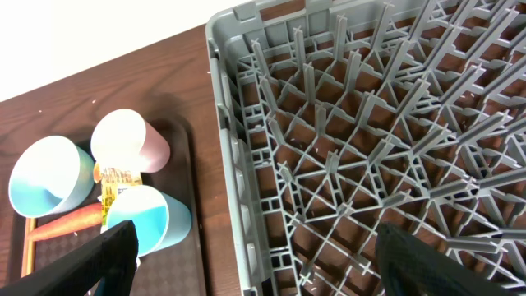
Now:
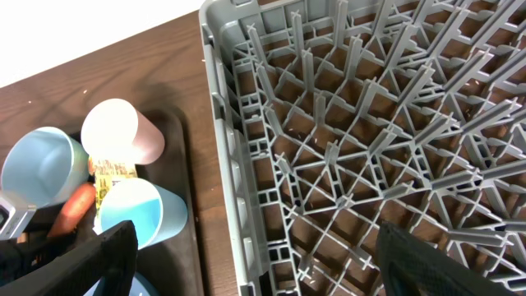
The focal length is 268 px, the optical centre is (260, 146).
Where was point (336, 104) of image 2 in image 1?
[336, 115]
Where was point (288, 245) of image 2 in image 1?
[289, 252]
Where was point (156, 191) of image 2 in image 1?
[162, 198]
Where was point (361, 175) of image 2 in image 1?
[360, 184]
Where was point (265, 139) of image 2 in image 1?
[268, 148]
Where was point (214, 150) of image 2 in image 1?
[218, 159]
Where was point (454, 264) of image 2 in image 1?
on the gripper
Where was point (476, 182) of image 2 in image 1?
[472, 192]
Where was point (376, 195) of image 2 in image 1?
[376, 203]
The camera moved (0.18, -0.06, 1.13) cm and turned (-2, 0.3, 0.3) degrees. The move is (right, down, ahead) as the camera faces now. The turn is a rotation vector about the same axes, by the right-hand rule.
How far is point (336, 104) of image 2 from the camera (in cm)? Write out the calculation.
Match in image 1: (336, 115)
Lens distortion: small
Corrected for the turn = (336, 115) rotated by (2, -0.3, -0.3) degrees = (335, 105)
Parallax in x = 335 - 336 = -1 px, too small to triangulate
Depth ~ 34.7 cm
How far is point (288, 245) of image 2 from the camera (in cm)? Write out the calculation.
Match in image 1: (289, 252)
Lens distortion: small
Corrected for the turn = (289, 252) rotated by (2, -0.3, -0.3) degrees = (288, 241)
Parallax in y = 241 - 245 = -4 px, too small to triangulate
Depth ~ 30.7 cm
